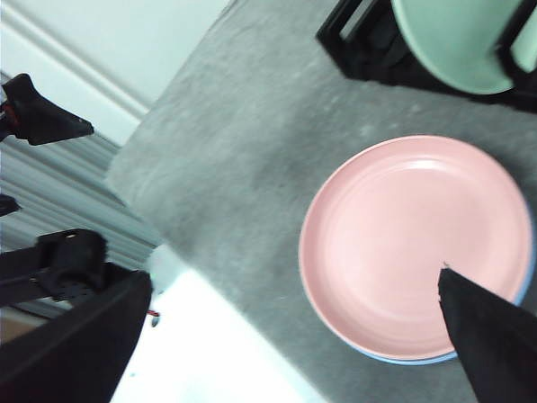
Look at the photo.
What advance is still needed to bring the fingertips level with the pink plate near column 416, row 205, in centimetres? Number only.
25
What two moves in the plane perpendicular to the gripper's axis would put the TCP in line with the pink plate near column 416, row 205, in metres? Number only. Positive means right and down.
0.12, 0.09
